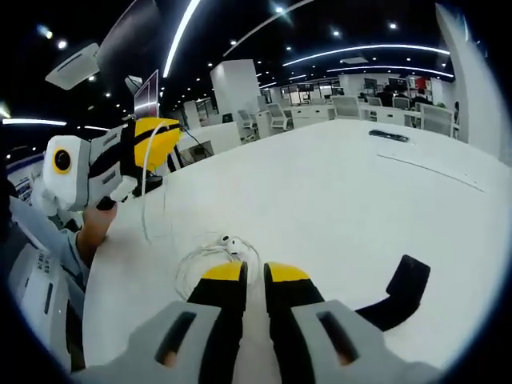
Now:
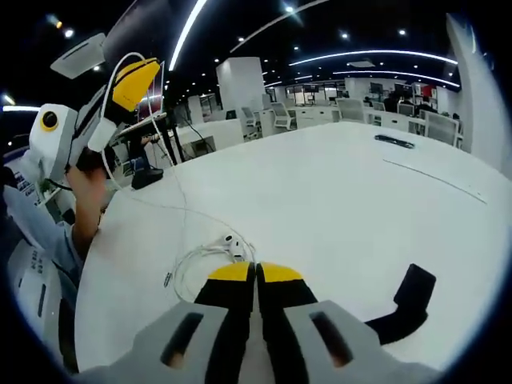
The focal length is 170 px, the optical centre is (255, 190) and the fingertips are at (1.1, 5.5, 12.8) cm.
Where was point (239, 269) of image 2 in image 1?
[232, 269]
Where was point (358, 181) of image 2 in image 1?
[351, 177]
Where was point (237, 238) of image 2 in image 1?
[233, 238]
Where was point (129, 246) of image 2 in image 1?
[134, 250]
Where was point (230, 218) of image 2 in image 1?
[229, 220]
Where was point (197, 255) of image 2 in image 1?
[197, 255]
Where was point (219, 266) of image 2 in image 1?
[213, 265]
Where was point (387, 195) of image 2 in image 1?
[380, 190]
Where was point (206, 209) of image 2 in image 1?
[205, 212]
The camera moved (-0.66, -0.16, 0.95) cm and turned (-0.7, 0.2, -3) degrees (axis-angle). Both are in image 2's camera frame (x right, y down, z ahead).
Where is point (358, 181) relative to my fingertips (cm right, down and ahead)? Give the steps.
Same point in image 1: (351, 177)
Lens distortion: too large to triangulate
Estimated depth ≈ 23.4 cm
Right of the camera ≈ 16.5 cm
Down from the camera ≈ -1.5 cm
Offset = (right, down, depth) − fingertips = (16.5, -1.5, 23.4) − (1.1, 5.5, 12.8) = (15.4, -7.0, 10.6) cm
Is that point where the fingertips would close? no
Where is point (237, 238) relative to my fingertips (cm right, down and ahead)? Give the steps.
Same point in image 1: (233, 238)
Lens distortion: small
Corrected for the turn = (233, 238) rotated by (0.7, -0.2, 3) degrees = (230, 235)
Parallax in x = 230 − 237 = -7 px, too small to triangulate
Estimated depth ≈ 16.6 cm
Right of the camera ≈ -1.8 cm
Down from the camera ≈ 4.9 cm
Offset = (right, down, depth) − fingertips = (-1.8, 4.9, 16.6) − (1.1, 5.5, 12.8) = (-2.9, -0.6, 3.8) cm
Is that point where the fingertips would close? no
